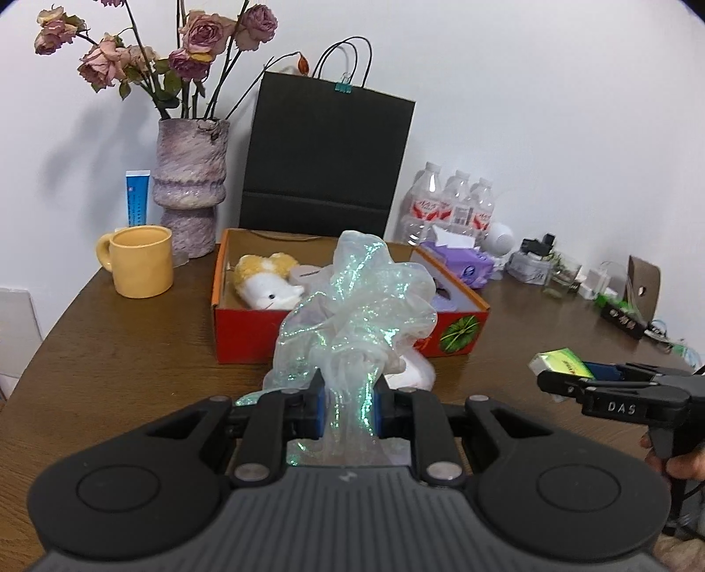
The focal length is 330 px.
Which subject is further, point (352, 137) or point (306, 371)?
point (352, 137)

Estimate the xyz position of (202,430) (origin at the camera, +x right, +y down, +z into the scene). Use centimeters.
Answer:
(-3.7, 3.4, 7.3)

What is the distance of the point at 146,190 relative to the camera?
18.23 inches

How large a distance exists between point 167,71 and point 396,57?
1.409 ft

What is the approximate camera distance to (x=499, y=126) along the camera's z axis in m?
0.64

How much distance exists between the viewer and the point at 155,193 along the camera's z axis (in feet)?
1.49

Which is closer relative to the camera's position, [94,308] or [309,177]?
[94,308]

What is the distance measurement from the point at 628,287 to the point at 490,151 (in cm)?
66.9

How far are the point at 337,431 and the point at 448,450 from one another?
0.199ft

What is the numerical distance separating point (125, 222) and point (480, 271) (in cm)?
73.4

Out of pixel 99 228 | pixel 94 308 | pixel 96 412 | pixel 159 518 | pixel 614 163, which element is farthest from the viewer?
pixel 614 163

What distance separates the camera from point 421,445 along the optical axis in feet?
0.23

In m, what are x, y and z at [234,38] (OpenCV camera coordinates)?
(-0.159, -0.357, 0.332)

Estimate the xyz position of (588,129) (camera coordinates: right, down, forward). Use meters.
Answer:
(0.707, -0.493, 0.685)

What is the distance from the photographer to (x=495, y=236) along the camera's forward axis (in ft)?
2.33

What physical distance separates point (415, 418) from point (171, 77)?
53.9cm

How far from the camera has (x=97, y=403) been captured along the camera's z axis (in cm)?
22.6

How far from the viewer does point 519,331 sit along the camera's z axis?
52.5 centimetres

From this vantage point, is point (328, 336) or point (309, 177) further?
point (309, 177)

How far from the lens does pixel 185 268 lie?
48.8 cm

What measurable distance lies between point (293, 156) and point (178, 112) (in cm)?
21.1

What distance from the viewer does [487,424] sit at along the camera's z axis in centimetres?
7.6

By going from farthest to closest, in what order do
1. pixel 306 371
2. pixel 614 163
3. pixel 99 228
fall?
pixel 614 163, pixel 99 228, pixel 306 371
